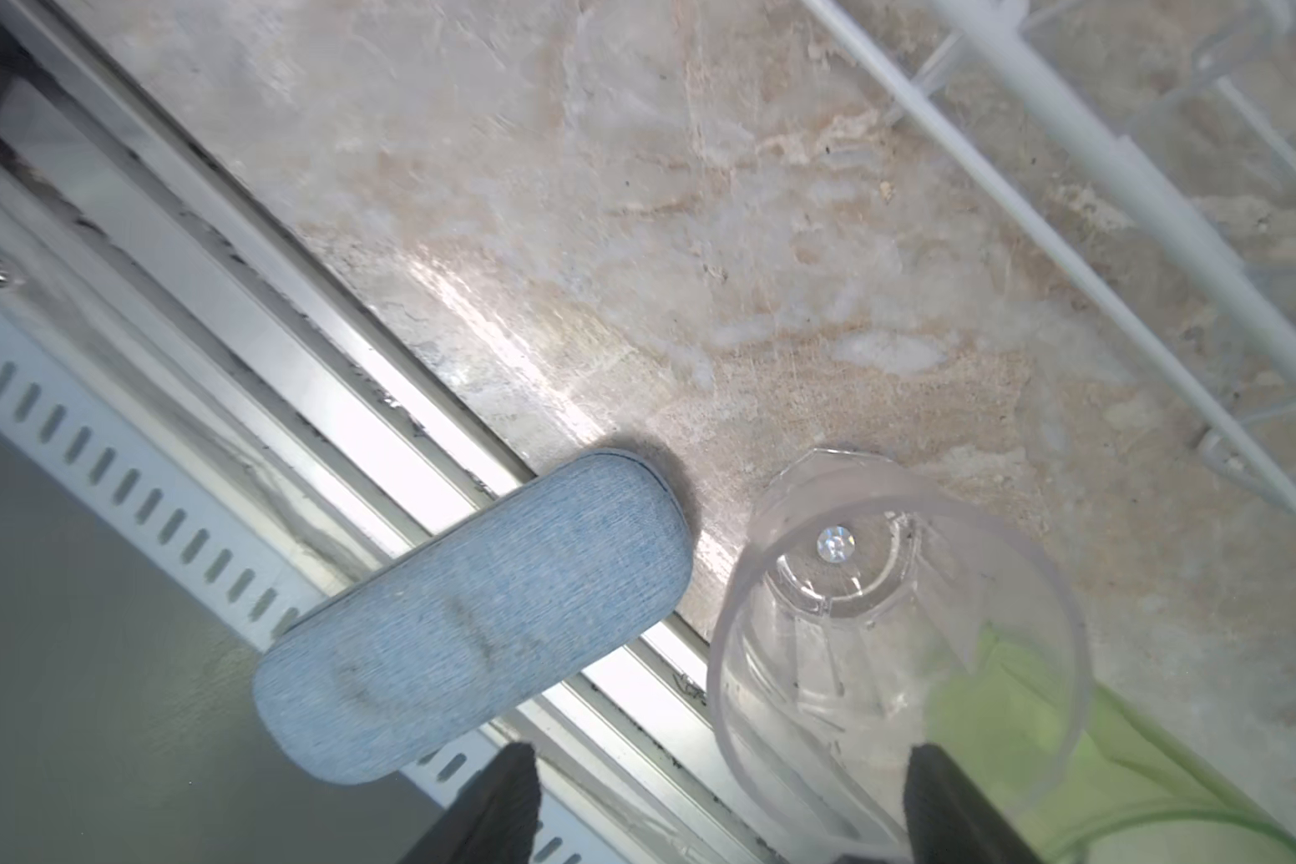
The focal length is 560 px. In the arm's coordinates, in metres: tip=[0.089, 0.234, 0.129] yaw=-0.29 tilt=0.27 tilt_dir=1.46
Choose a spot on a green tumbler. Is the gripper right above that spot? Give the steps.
Green tumbler: at (1133, 787)
Going straight down, the gripper lands at: (731, 529)
Gap right in the picture ≈ 0.098 m
Gap up in the picture ≈ -0.032 m
Picture right, in the arm's axes = (cos(yaw), sin(yaw)) = (cos(-0.29), sin(-0.29)) = (0.958, -0.286)
Picture up, in the arm's axes = (-sin(yaw), cos(yaw)) = (0.286, 0.958)
Move = gap right × picture right + gap up × picture up = 0.098 × (0.958, -0.286) + (-0.032) × (0.286, 0.958) = (0.085, -0.059) m
New position = tip + move = (0.089, 0.234) + (0.085, -0.059) = (0.174, 0.175) m
Length of the move = √(0.085² + (-0.059)²) = 0.103 m
Lined up (within 0.02 m)? 0.103 ≥ 0.02, so no
